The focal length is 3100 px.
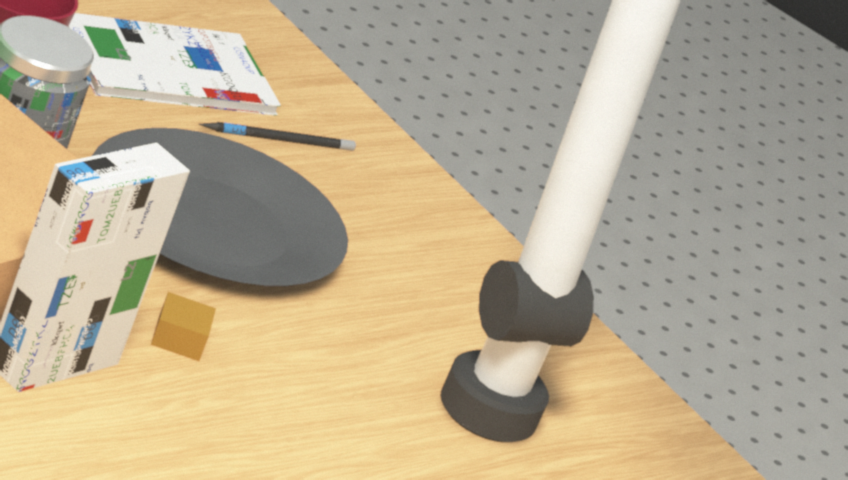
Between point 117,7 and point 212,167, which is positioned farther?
point 117,7

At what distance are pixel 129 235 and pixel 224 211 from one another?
0.324 meters

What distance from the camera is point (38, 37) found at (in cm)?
239.5

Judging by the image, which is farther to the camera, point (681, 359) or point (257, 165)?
point (681, 359)

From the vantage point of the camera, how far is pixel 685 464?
243.8cm

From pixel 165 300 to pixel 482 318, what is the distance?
0.240m

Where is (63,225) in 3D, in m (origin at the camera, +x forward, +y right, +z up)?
(2.141, -0.249, 0.010)

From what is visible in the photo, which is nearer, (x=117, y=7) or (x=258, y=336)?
(x=258, y=336)

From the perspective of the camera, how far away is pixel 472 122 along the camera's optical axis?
4582 mm

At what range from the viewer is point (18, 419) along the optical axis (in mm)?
2176

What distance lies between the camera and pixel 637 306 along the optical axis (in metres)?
4.293

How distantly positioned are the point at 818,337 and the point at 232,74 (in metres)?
1.879

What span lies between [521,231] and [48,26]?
6.542ft

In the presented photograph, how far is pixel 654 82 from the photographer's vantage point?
4919 mm

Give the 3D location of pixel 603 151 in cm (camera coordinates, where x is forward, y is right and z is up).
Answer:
(227.1, 13.1, 6.5)

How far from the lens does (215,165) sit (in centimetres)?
255.2

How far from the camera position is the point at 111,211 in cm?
215.2
